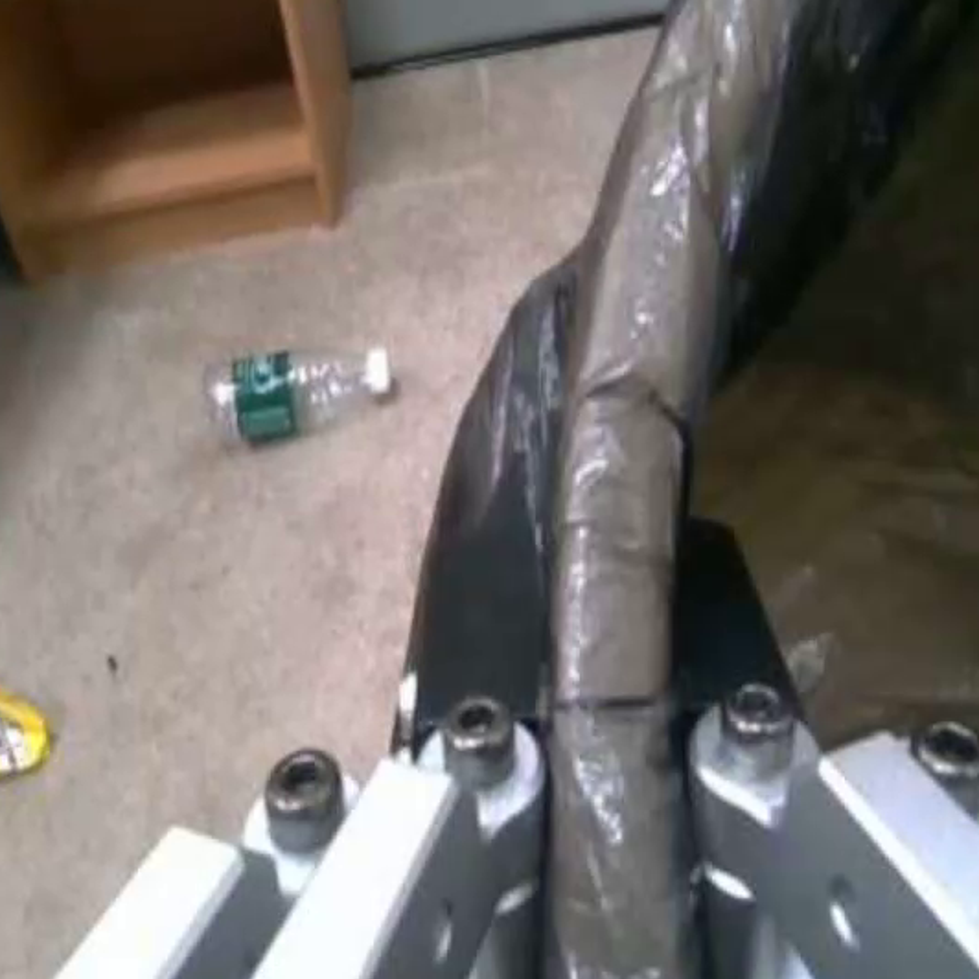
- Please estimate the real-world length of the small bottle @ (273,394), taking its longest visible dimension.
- 17.0cm.
